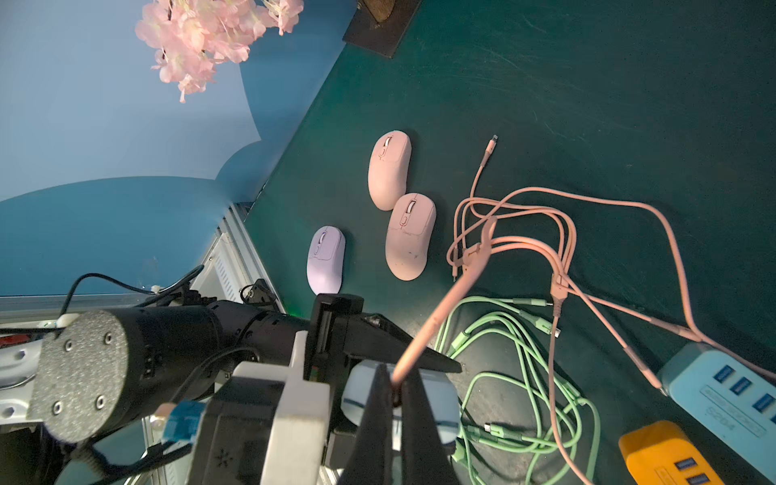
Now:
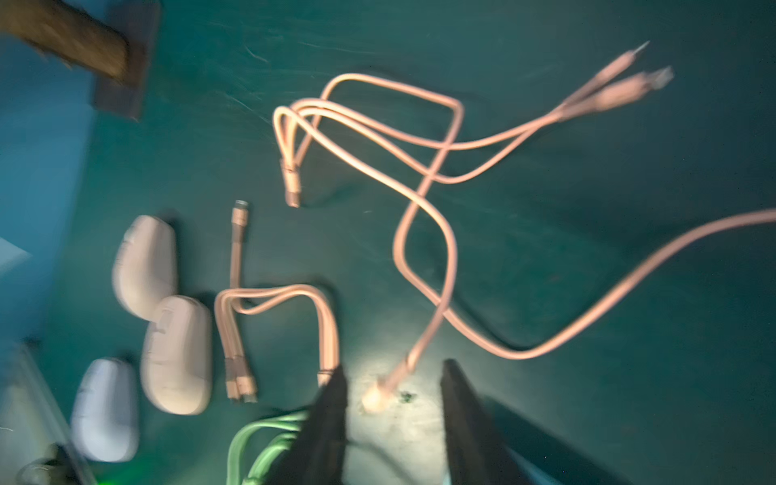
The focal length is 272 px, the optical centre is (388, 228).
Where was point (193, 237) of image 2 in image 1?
[432, 155]
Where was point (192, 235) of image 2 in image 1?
[431, 153]
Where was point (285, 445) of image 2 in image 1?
[502, 319]
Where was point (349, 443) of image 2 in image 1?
[563, 327]
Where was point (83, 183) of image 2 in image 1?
[321, 98]
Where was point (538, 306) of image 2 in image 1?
out of view
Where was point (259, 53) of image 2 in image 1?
[539, 25]
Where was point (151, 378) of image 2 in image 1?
[396, 242]
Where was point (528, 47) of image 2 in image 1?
out of view
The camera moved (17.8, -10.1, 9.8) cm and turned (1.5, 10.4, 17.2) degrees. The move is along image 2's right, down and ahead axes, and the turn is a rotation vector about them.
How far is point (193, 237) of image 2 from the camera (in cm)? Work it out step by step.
Match in image 1: (432, 155)
Lens distortion: small
Without the rotation = (432, 155) rotated by (-1.5, -10.4, -17.2) degrees = (361, 161)
Shift in x = 361 − 193 = 168 px
Pixels from centre = 361 − 388 = -27 px
Depth = (focal length × move right − pixels from centre × move ahead) ÷ shift = (272 × 17.8 − (-27) × 9.8) ÷ 168 = (4841.6 − (-264.6)) ÷ 168 = 5106.2 ÷ 168 = 30.4 cm
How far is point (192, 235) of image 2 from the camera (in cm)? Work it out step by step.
Match in image 1: (431, 153)
Lens distortion: small
Without the rotation = (431, 153) rotated by (-1.5, -10.4, -17.2) degrees = (359, 159)
Shift in x = 359 − 192 = 167 px
Pixels from centre = 359 − 388 = -29 px
Depth = (focal length × move right − pixels from centre × move ahead) ÷ shift = (272 × 17.8 − (-29) × 9.8) ÷ 167 = (4841.6 − (-284.2)) ÷ 167 = 5125.8 ÷ 167 = 30.7 cm
